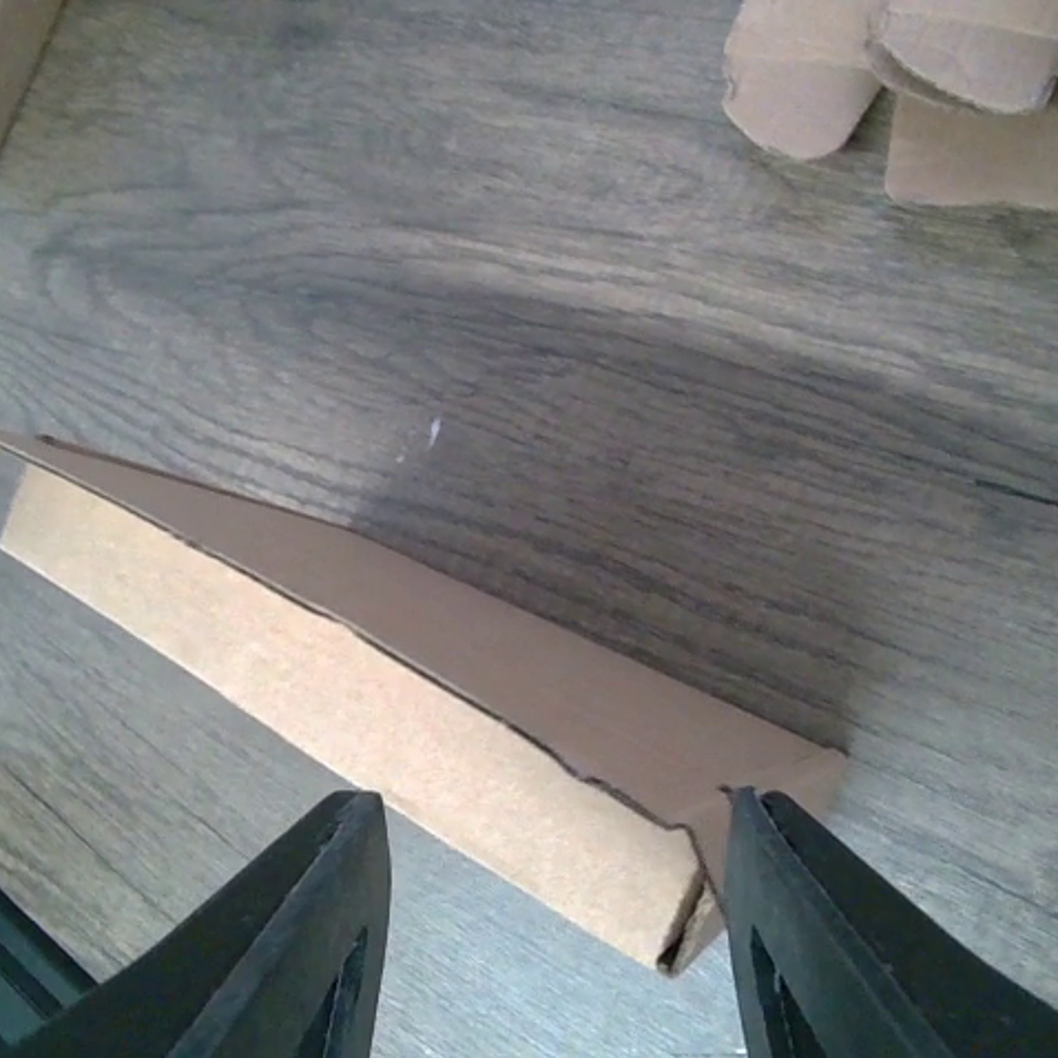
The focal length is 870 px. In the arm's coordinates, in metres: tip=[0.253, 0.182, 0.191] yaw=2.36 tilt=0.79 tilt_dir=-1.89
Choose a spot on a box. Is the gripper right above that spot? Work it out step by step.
Box: pixel (397, 713)
Where the gripper would land: (674, 816)
Gap right in the picture ≈ -0.052 m
Gap up in the picture ≈ 0.016 m
Picture right, in the arm's axes = (cos(yaw), sin(yaw)) = (cos(2.36), sin(2.36)) = (-0.710, 0.704)
Picture up, in the arm's axes = (-sin(yaw), cos(yaw)) = (-0.704, -0.710)
Move = gap right · picture right + gap up · picture up = -0.052 · (-0.710, 0.704) + 0.016 · (-0.704, -0.710) = (0.026, -0.048) m
Target = tip + move = (0.253, 0.182) + (0.026, -0.048) = (0.279, 0.134) m
Distance to move = √(0.026² + (-0.048)²) = 0.055 m
Lined up (within 0.02 m)? 0.055 ≥ 0.02, so no
